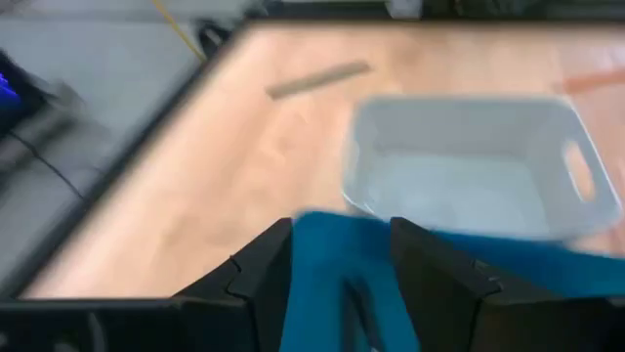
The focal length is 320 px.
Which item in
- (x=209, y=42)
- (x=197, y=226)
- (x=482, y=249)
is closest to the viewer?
(x=482, y=249)

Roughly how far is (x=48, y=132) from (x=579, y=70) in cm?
243.1

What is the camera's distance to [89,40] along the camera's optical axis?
2708 millimetres

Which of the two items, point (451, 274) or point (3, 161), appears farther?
point (3, 161)

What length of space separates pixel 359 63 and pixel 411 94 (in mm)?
113

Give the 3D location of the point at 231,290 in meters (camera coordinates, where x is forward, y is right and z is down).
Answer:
(0.060, -0.016, 0.021)

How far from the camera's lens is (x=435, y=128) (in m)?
0.332

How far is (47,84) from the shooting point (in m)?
2.095

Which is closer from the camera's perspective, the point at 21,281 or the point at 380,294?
the point at 380,294

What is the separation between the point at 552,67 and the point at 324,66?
326mm

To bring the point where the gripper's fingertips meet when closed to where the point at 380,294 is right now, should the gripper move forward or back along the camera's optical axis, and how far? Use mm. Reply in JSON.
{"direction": "forward", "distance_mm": 169}

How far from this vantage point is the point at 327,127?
0.425 meters

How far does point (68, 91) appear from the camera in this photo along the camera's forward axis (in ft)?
6.245

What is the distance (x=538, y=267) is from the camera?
240 mm

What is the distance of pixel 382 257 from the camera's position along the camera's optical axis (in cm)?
29.4

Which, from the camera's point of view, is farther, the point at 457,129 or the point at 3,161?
the point at 3,161

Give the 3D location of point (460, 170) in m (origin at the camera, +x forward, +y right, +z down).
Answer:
(0.349, 0.161, -0.009)

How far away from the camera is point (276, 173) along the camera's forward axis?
38.7 centimetres

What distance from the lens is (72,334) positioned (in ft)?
0.119

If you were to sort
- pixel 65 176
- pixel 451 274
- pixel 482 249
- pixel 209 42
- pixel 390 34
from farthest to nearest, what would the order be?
pixel 65 176, pixel 209 42, pixel 390 34, pixel 482 249, pixel 451 274

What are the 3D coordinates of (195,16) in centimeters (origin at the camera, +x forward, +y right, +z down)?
(276.6, -105.2, -143.4)

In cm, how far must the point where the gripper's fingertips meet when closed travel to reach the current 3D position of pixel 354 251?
19.5

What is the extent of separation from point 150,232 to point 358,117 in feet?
0.866

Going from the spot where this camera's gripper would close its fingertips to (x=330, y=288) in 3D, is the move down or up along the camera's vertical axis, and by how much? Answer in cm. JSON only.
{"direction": "down", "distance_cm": 8.1}

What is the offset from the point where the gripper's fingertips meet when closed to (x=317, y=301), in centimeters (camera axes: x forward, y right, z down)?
(17.3, -0.8, 9.1)

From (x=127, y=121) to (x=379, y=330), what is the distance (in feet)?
6.878

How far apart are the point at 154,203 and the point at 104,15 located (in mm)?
3570
